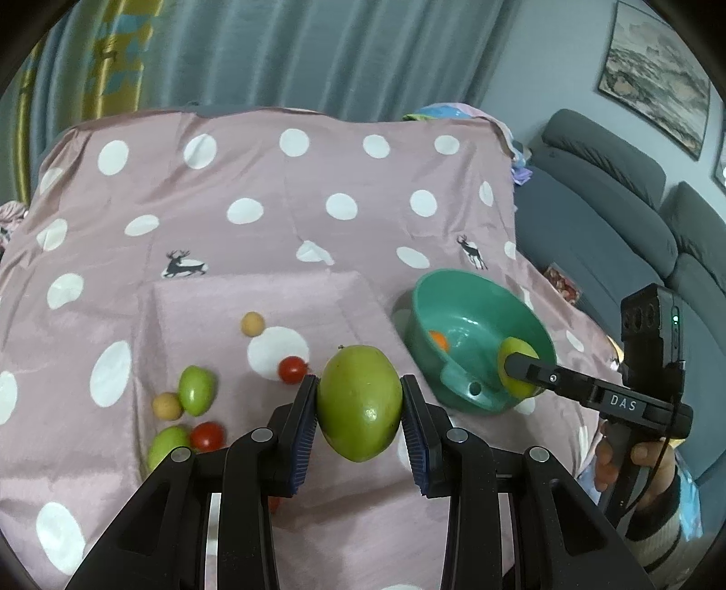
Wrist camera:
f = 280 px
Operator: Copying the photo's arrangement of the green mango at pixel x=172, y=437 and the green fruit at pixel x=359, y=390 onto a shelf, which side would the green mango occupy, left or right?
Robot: Left
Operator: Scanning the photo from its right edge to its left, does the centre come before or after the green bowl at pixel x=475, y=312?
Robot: After
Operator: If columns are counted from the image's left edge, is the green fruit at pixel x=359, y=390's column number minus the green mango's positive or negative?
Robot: Positive
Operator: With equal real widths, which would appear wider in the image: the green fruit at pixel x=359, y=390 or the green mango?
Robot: The green fruit
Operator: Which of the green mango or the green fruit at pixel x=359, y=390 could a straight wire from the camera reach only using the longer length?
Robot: The green mango
